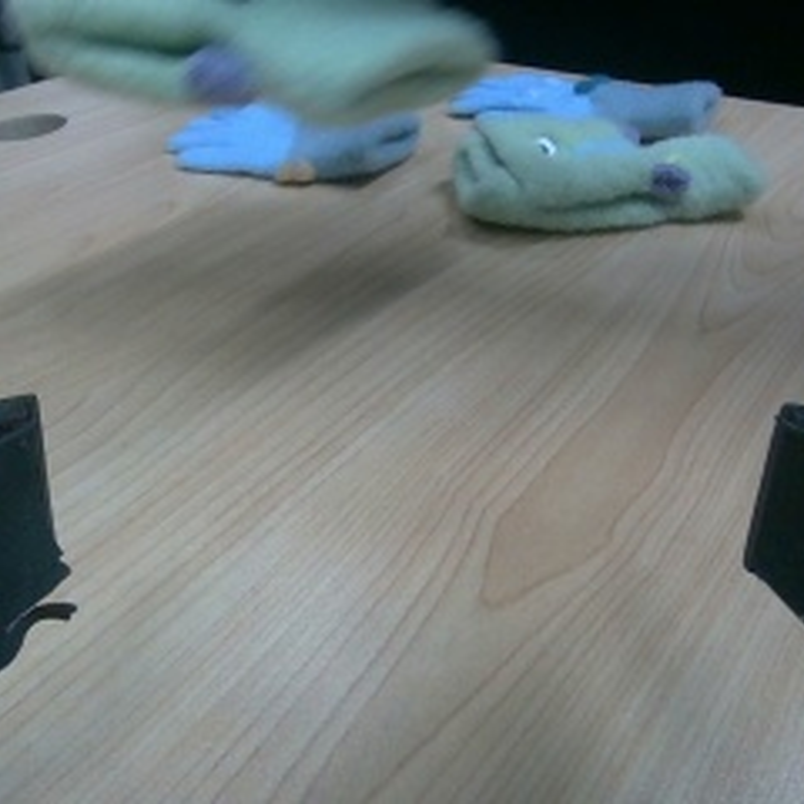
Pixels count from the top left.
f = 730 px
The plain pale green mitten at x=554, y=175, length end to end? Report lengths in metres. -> 0.115 metres
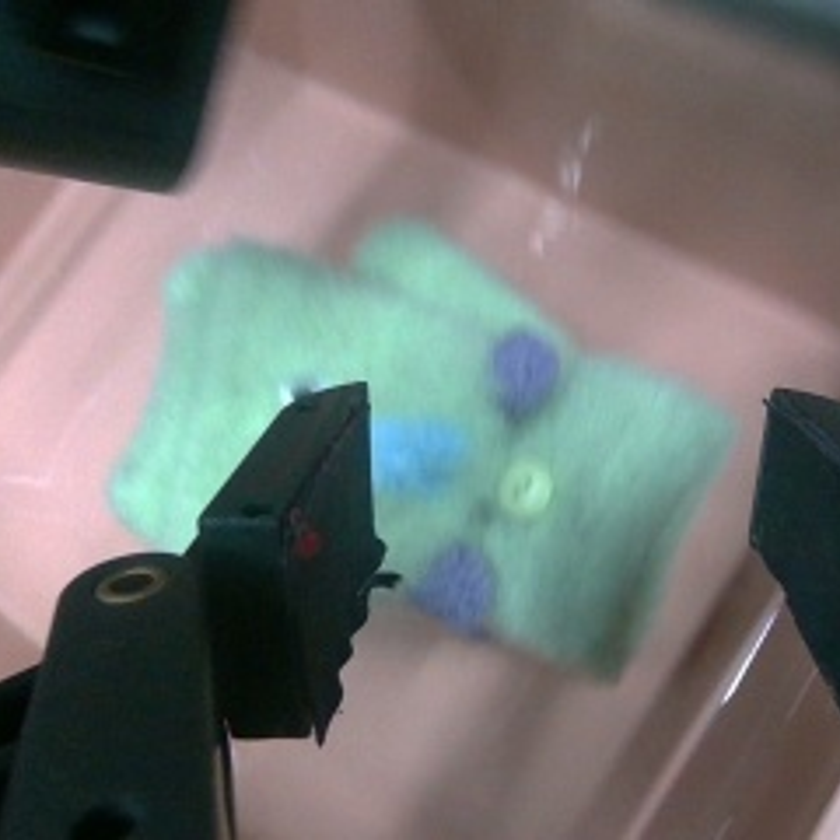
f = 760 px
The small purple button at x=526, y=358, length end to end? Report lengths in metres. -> 0.018 metres
